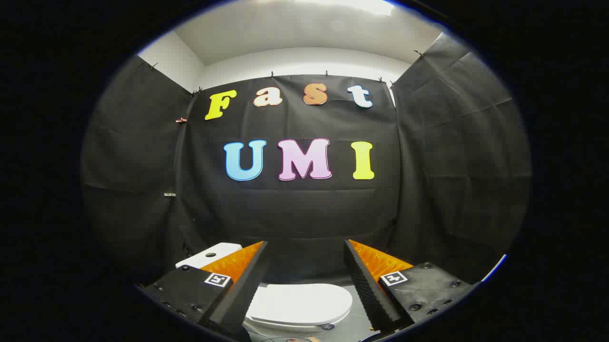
A string stretched from the point at <372, 138> to the white tank seen at <209, 255> would measure 1346 millimeters.
Comparing the point at <363, 197> with the white tank seen at <209, 255>, the nearer to the camera is the white tank seen at <209, 255>.
The distance from the camera to the point at <404, 151> is 1087 millimeters.
The depth of the point at <406, 154> is 1060 millimeters.
The Euclidean distance from the point at <406, 154> to the point at <363, 197> measures 547 millimeters.
Of the point at <270, 83> and the point at <272, 165>, the one in front from the camera's view is the point at <272, 165>.
The z-distance from the camera to the point at <372, 138> is 1133 millimeters.
